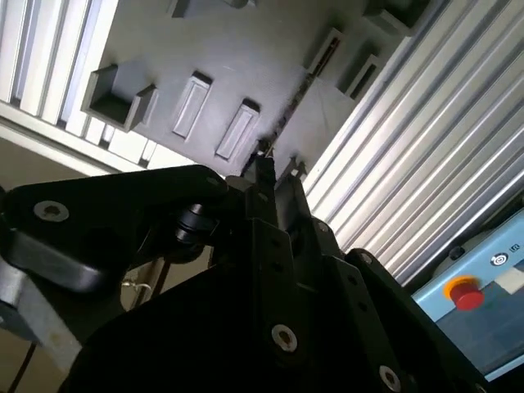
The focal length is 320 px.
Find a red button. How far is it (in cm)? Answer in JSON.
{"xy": [467, 290], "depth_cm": 33.1}
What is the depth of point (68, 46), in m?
0.264
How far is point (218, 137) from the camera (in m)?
0.295
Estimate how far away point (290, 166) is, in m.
0.301
